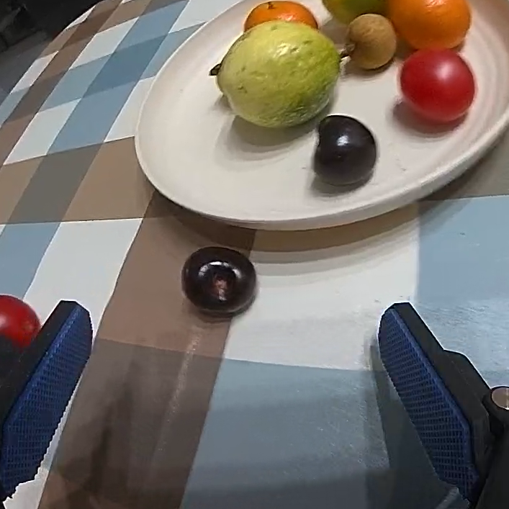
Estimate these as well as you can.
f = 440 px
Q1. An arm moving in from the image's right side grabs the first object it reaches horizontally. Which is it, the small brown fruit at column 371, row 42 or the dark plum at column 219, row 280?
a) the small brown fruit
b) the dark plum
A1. a

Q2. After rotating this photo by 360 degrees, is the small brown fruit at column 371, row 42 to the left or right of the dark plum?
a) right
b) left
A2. a

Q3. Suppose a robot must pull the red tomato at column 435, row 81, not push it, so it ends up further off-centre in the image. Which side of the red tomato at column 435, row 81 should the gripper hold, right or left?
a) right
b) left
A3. a

